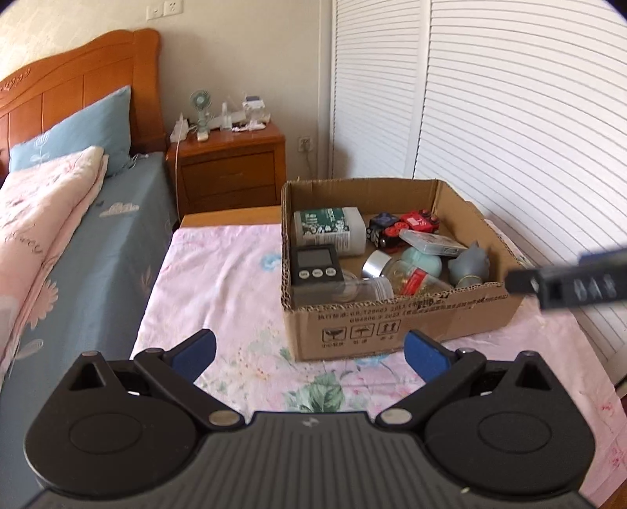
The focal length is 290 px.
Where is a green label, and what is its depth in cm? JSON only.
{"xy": [329, 229], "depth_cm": 33.2}
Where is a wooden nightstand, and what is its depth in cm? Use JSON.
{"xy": [231, 168], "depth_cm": 107.0}
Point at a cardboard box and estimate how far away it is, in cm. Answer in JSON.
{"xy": [396, 317], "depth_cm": 23.2}
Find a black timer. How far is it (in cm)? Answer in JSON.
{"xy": [314, 268], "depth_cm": 30.3}
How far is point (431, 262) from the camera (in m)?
0.310
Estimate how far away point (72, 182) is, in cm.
63.5
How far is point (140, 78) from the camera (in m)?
0.882
